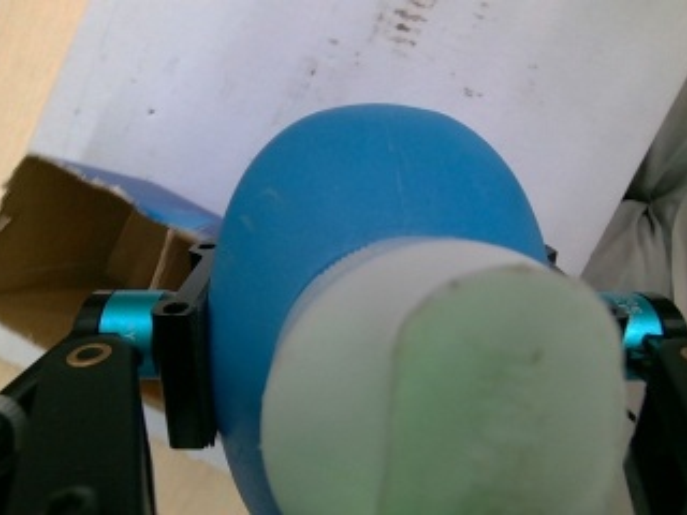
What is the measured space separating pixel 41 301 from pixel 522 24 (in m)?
0.437

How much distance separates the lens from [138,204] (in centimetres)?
25.3

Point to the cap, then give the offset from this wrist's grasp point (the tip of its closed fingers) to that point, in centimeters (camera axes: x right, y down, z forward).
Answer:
(441, 376), offset (0.5, 0.6, -6.2)

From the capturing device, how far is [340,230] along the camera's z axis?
73 mm

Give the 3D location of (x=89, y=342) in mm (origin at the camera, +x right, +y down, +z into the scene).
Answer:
(-41, 14, 74)

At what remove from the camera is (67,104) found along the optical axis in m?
0.411

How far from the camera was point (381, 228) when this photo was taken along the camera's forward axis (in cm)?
7.3

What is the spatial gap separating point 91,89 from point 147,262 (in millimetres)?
165

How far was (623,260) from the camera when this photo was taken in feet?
1.741

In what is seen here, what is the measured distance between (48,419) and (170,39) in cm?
42.5

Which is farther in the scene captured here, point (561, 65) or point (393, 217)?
point (561, 65)

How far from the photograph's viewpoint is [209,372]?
0.275ft

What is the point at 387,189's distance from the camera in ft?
0.251

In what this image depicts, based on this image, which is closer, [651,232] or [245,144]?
[245,144]

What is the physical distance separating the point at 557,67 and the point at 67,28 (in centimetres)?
43.9

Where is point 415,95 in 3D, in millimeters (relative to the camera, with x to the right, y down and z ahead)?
(63, -142, 410)

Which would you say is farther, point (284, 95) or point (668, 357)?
point (284, 95)

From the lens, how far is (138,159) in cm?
41.5

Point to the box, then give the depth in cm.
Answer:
[74,258], 35.6 cm
